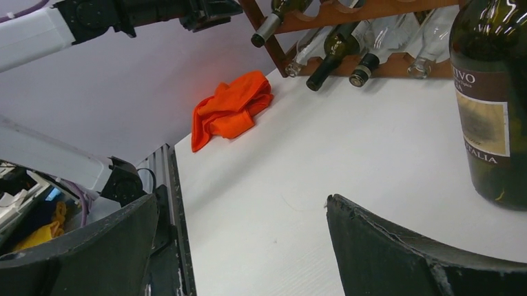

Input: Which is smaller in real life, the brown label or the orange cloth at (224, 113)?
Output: brown label
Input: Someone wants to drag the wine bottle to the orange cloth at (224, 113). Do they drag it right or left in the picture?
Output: left
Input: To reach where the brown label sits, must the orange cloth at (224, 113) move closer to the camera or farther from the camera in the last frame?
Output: closer
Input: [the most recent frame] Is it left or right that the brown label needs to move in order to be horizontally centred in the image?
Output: left
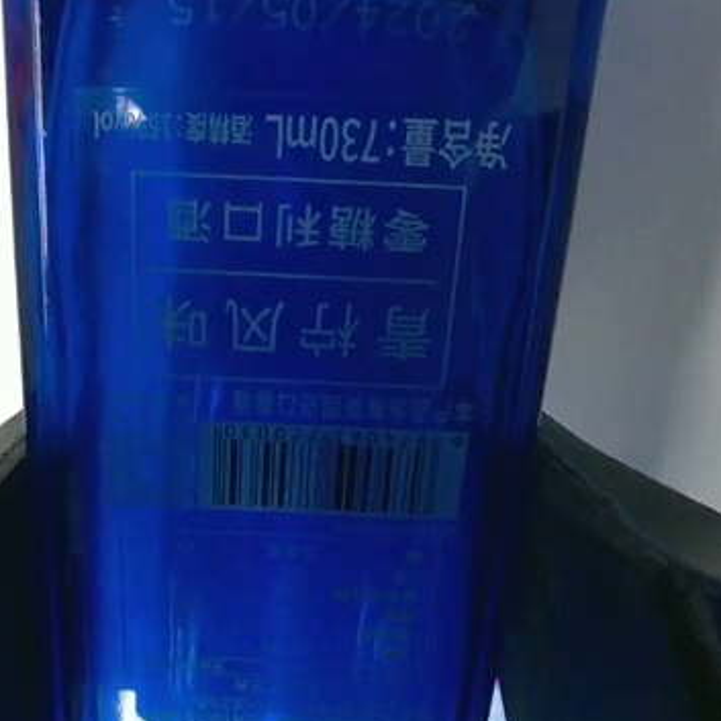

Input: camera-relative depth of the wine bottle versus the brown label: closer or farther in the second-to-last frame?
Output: farther
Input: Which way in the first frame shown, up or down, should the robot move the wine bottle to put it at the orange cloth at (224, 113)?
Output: down
